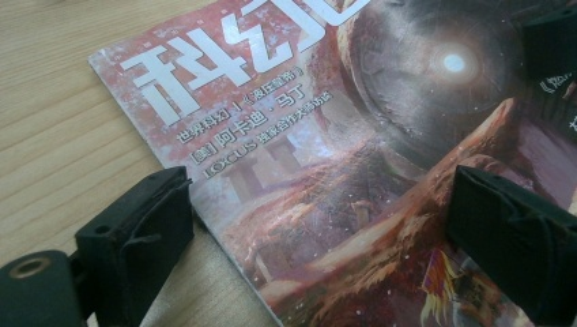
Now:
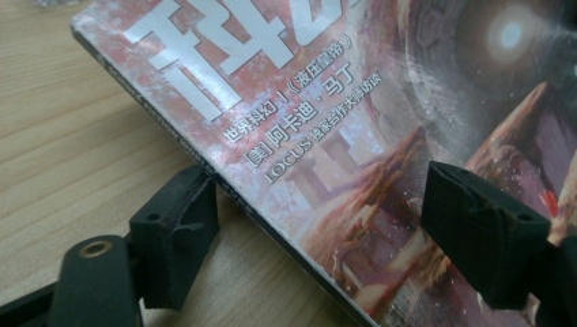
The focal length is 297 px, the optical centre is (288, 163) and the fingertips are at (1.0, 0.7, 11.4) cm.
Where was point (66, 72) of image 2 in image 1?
[75, 57]
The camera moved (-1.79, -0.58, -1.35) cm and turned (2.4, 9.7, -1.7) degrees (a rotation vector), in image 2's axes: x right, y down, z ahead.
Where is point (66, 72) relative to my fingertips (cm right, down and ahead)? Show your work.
Match in image 1: (75, 57)
Lens distortion: small
With the camera's turn undone = (75, 57) rotated by (-2.4, -9.7, 1.7) degrees = (-4, 48)
Disparity in x = -4 − 66 = -70 px
Pixels from centre = -4 − 288 = -292 px
Depth = (focal length × move right − pixels from centre × move ahead) ÷ disparity = (297 × (-1.79) − (-292) × (-1.35)) ÷ (-70) = (-531.63 − 394.2) ÷ (-70) = -925.83 ÷ (-70) = 13.2 cm
Right of the camera = (x − centre x) × depth ÷ focal length = (66 − 288) × 13.2 ÷ 297 = -9.9 cm
Down from the camera = (y − centre y) × depth ÷ focal length = (72 − 163) × 13.2 ÷ 297 = -4.0 cm
From the fingertips = (right, down, depth) − fingertips = (-9.9, -4.0, 13.2) − (1.0, 0.7, 11.4) = (-10.9, -4.7, 1.8) cm
Between the fingers? no
